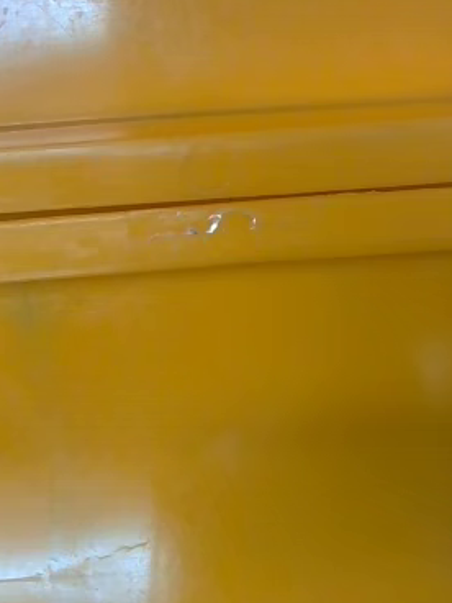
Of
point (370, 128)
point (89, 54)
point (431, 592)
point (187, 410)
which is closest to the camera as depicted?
point (370, 128)

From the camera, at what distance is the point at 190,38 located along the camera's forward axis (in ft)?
0.67

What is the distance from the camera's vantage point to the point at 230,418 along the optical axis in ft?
0.78

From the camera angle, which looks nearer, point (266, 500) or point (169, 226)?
point (169, 226)

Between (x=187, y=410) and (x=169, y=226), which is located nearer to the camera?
(x=169, y=226)

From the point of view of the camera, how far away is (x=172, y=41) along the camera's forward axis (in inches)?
8.08

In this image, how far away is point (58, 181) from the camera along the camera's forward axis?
15.2 cm

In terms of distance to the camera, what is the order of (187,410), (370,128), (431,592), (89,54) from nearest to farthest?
(370,128) < (89,54) < (187,410) < (431,592)

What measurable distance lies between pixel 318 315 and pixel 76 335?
0.283 feet

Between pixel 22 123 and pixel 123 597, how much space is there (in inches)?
7.40

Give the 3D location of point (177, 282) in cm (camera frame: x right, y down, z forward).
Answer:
(-1.7, -0.6, 22.5)

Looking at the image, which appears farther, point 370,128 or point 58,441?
point 58,441

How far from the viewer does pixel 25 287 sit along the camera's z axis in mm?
224

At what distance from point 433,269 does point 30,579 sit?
200 millimetres

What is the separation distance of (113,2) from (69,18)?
1.5 cm

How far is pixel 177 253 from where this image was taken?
0.16 meters

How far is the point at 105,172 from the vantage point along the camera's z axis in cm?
15.2

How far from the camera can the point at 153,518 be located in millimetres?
249

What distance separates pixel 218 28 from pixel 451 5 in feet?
0.24

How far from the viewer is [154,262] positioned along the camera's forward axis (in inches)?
6.21

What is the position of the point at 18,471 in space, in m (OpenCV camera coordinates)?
(-0.080, 0.065, 0.242)

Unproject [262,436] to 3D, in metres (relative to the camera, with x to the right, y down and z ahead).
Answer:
(0.014, 0.051, 0.241)

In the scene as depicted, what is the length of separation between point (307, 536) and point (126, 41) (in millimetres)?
192
